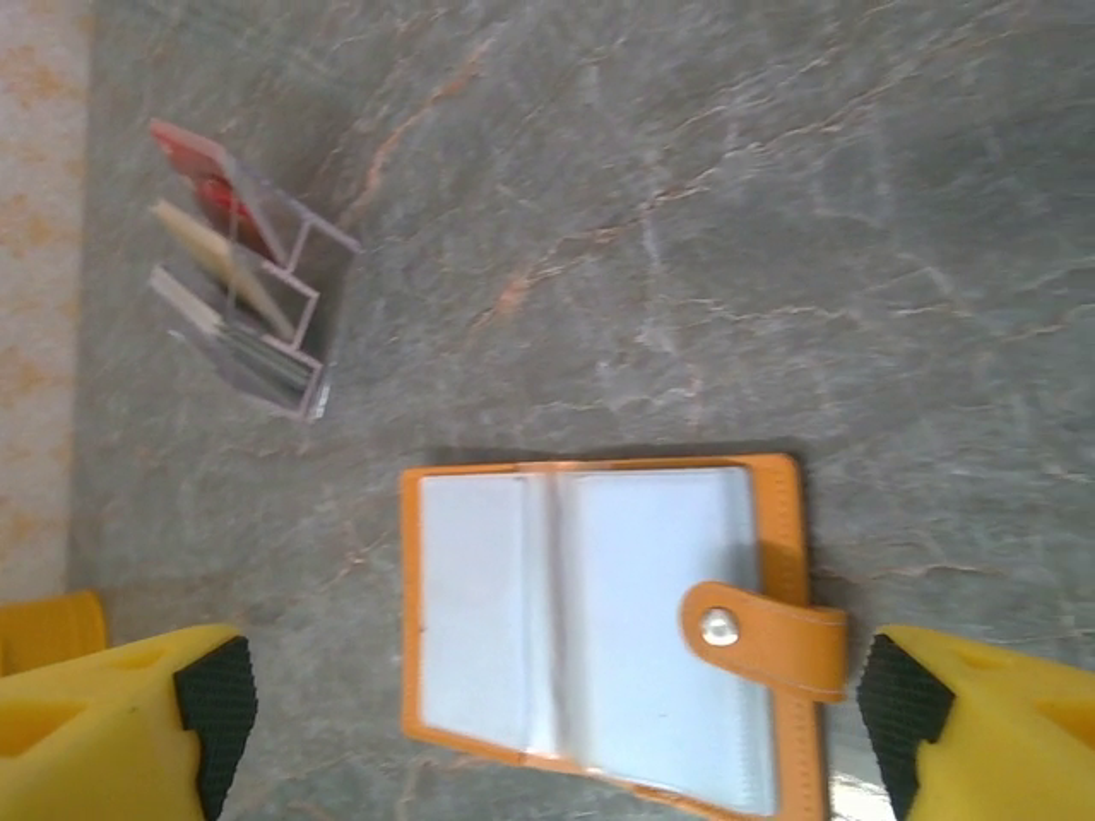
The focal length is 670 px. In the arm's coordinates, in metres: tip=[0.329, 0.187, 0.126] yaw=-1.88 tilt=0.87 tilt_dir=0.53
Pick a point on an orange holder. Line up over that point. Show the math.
Orange holder: pixel (582, 616)
Going straight down, the gripper lands at: (830, 562)
Offset right in the image ~ -0.075 m
Offset up in the image ~ -0.023 m
Image right, in the arm's axes = (cos(yaw), sin(yaw)) = (cos(-1.88), sin(-1.88)) = (-0.304, -0.953)
Image up, in the arm's axes = (-sin(yaw), cos(yaw)) = (0.953, -0.304)
Move = offset right * image right + offset up * image up = -0.075 * (-0.304, -0.953) + (-0.023) * (0.953, -0.304) = (0.001, 0.078) m
Target = tip + move = (0.329, 0.187) + (0.001, 0.078) = (0.330, 0.265) m
Length of the move = sqrt(0.001**2 + 0.078**2) = 0.078 m
Already lined up (within 0.02 m)? 0.078 >= 0.02, so no
